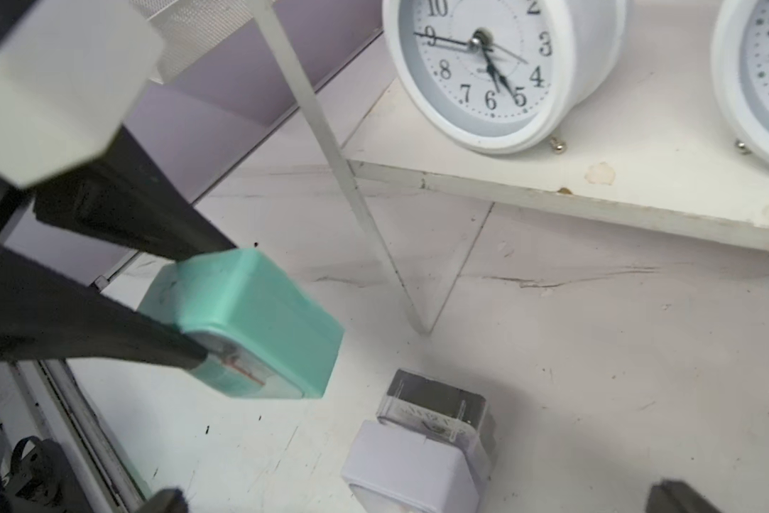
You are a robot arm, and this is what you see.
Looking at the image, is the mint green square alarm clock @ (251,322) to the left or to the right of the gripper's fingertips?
left

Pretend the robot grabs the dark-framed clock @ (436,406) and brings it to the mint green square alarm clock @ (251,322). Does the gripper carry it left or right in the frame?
left

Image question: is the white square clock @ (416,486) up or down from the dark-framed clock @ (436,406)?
down

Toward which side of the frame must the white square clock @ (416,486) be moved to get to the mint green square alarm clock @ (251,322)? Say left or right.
left

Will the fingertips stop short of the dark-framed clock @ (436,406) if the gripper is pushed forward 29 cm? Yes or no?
no

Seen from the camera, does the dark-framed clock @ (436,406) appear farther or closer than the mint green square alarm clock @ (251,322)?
farther

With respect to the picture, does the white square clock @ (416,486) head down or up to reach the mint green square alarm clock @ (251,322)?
up

